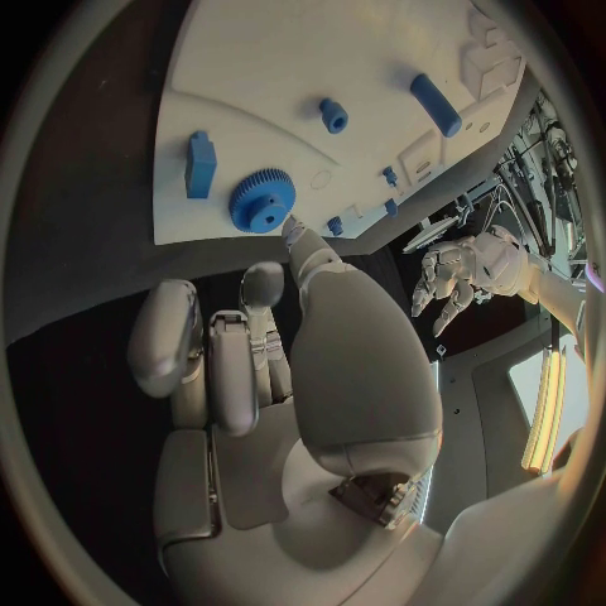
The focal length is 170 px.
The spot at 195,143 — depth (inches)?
2.4
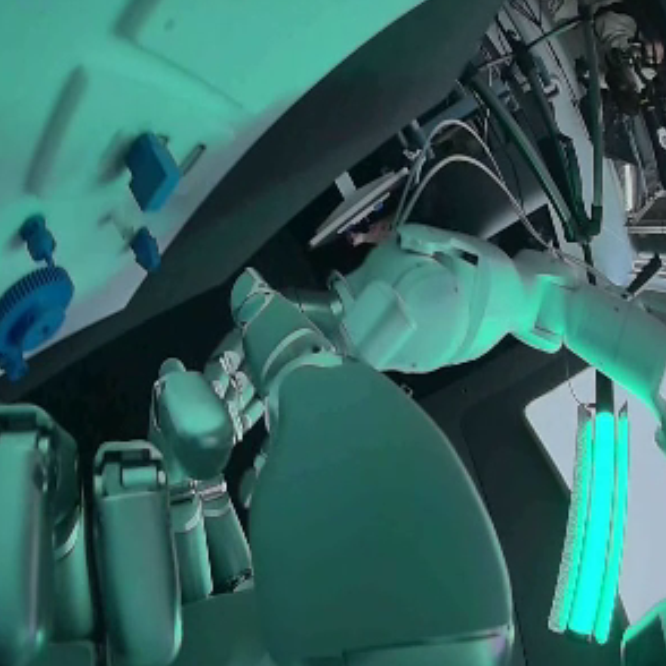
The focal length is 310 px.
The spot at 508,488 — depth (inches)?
70.6
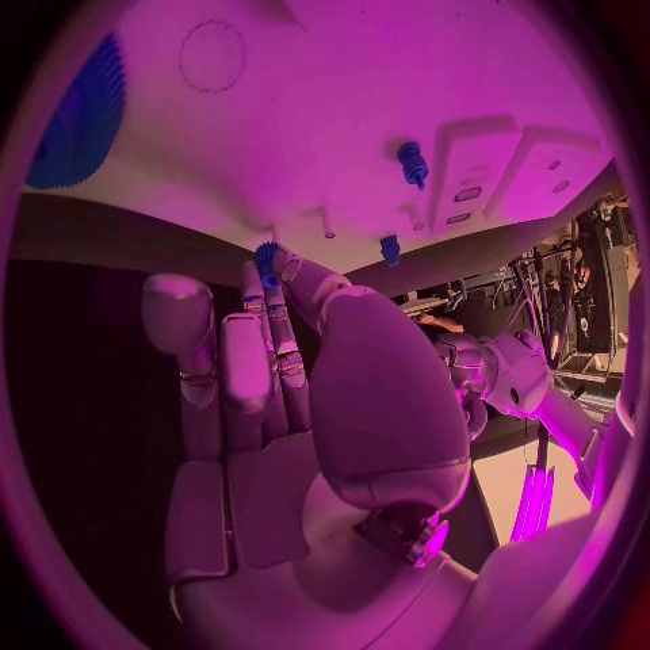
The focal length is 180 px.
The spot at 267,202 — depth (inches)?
4.1
